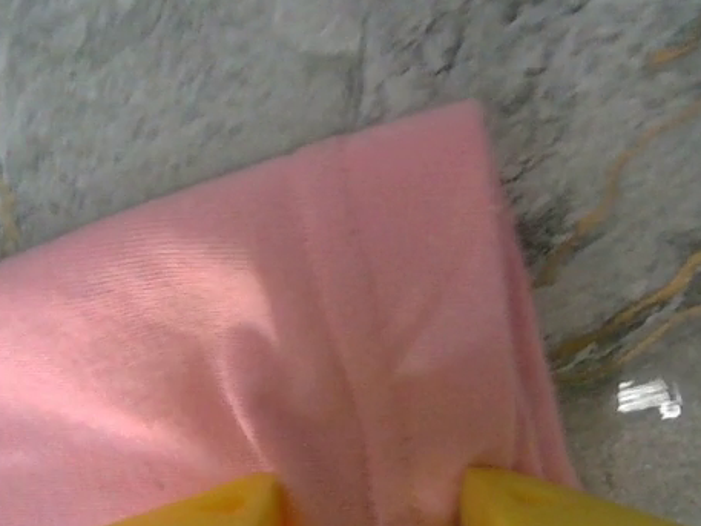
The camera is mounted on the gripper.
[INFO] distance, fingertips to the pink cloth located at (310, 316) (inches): 1.3
